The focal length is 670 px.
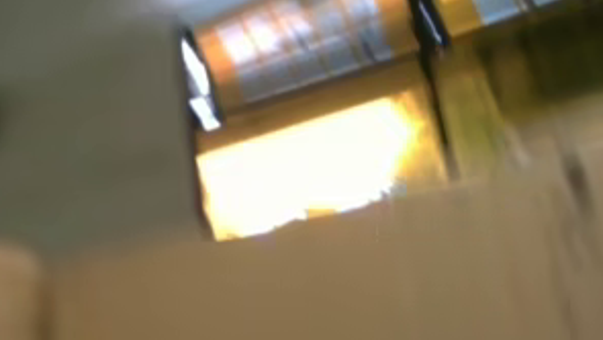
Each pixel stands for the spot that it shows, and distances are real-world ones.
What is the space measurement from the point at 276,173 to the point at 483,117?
96.2 centimetres

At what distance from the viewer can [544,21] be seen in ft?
8.991

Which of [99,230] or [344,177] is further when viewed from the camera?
[99,230]

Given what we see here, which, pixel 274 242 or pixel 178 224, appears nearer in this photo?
pixel 274 242

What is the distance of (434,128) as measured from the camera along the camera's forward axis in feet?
9.396

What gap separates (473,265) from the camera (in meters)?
0.874

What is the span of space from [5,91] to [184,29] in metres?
1.179

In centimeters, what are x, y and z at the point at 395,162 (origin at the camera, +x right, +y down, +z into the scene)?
(39.8, -3.0, 292.1)

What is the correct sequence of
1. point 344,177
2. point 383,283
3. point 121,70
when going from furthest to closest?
point 121,70 → point 344,177 → point 383,283

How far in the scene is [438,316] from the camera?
88.3 centimetres

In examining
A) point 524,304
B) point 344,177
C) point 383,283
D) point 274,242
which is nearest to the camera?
point 524,304

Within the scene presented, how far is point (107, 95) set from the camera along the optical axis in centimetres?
346.8

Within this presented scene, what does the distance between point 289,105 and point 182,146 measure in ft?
1.824

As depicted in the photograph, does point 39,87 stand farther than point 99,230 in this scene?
Yes

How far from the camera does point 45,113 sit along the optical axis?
3640 mm

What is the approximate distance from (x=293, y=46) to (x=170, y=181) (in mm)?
885

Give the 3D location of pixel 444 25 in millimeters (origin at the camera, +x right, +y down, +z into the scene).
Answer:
(601, -613, 2906)

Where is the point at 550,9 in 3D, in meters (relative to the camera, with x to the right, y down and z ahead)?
(0.980, -0.635, 2.740)

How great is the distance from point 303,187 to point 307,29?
75.2cm

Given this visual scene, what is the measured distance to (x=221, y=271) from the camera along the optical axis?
3.462 ft

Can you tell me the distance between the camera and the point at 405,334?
89.6 cm

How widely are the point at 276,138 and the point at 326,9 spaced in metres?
0.645

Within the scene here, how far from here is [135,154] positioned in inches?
131.44
